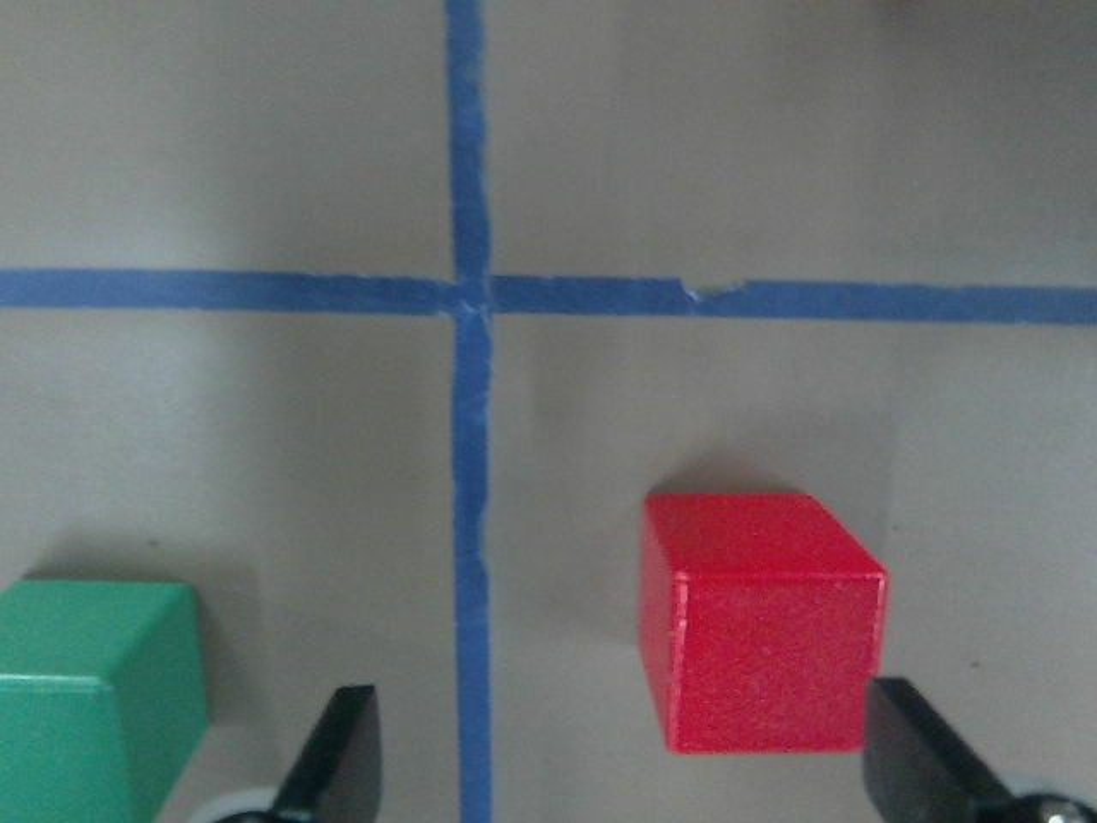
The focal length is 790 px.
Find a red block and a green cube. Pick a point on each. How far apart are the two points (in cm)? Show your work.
Red block: at (763, 595), depth ~ 17.8 cm
Green cube: at (100, 660), depth ~ 18.3 cm
Gap across the image ~ 15.2 cm
Depth gap = 18.3 - 17.8 = 0.5 cm
Straight-line distance = sqrt(gap across the image**2 + depth gap**2) = sqrt(15.2**2 + 0.5**2) = 15.2 cm
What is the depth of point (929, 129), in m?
0.196
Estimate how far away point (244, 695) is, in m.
0.232
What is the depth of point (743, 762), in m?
0.246
